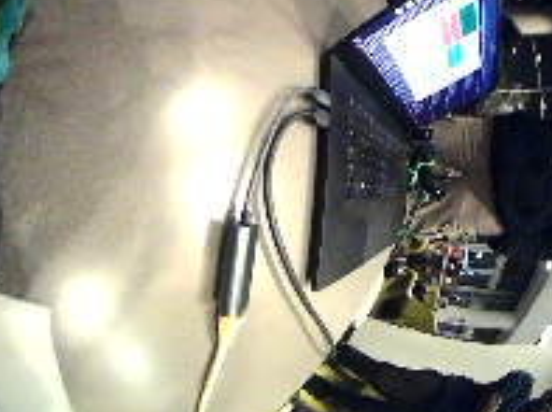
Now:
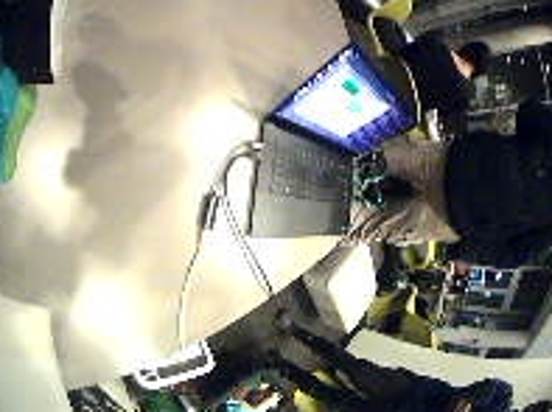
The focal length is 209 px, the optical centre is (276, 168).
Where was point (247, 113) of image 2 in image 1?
[303, 35]
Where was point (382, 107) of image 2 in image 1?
[476, 63]
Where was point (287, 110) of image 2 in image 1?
[374, 36]
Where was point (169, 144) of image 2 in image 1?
[108, 72]
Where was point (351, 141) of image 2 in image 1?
[420, 109]
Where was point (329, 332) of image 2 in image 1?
hidden
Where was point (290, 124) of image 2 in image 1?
[366, 66]
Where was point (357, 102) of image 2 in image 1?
[462, 46]
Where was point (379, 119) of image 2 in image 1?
[465, 79]
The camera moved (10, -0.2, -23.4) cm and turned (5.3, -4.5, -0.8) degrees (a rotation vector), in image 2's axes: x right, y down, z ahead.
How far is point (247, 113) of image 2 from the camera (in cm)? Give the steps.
Match in image 1: (303, 35)
Lens distortion: too large to triangulate
Depth by eye ≈ 43.6 cm
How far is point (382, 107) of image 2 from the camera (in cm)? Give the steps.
Match in image 1: (476, 63)
Lens distortion: too large to triangulate
Depth by eye ≈ 45.1 cm
